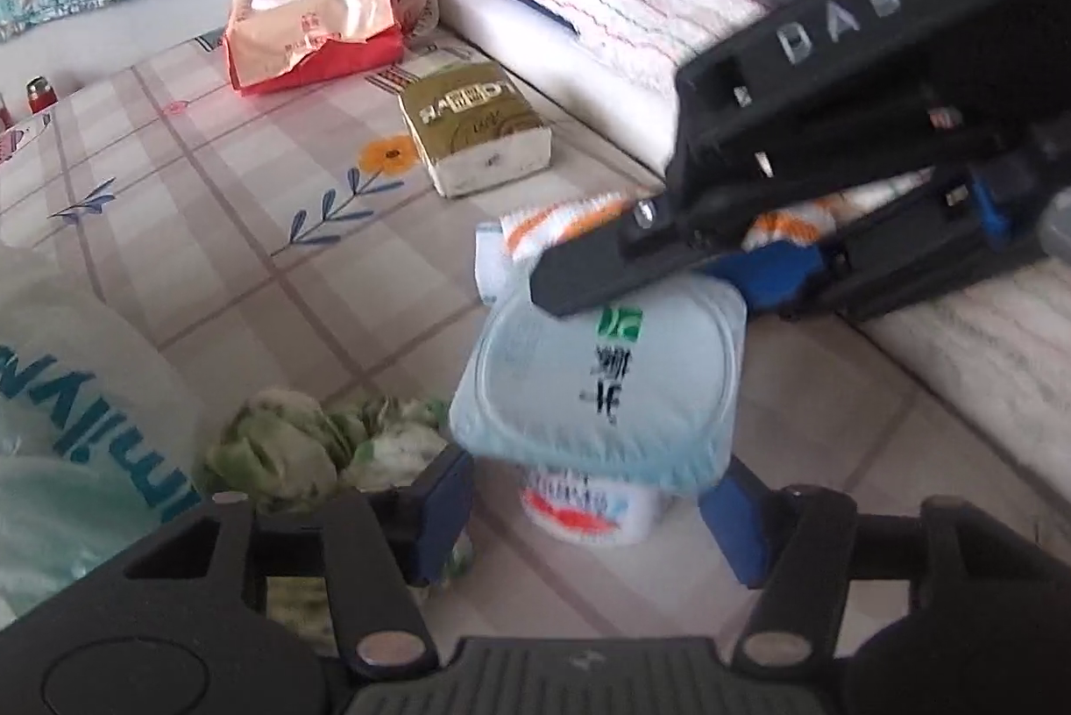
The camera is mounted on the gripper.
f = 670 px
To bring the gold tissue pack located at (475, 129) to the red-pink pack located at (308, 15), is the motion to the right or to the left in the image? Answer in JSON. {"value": "left"}
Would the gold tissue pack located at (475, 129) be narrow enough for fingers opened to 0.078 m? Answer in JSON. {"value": true}
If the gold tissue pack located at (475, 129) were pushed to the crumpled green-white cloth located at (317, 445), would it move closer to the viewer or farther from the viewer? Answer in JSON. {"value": "closer"}
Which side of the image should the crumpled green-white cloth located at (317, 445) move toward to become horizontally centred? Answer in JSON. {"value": "right"}
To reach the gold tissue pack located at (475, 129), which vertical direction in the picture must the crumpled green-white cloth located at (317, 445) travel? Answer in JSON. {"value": "up"}
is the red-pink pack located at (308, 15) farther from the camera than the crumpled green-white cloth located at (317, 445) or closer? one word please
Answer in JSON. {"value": "farther"}
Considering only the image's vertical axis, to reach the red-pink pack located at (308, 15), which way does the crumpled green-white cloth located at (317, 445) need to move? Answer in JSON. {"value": "up"}
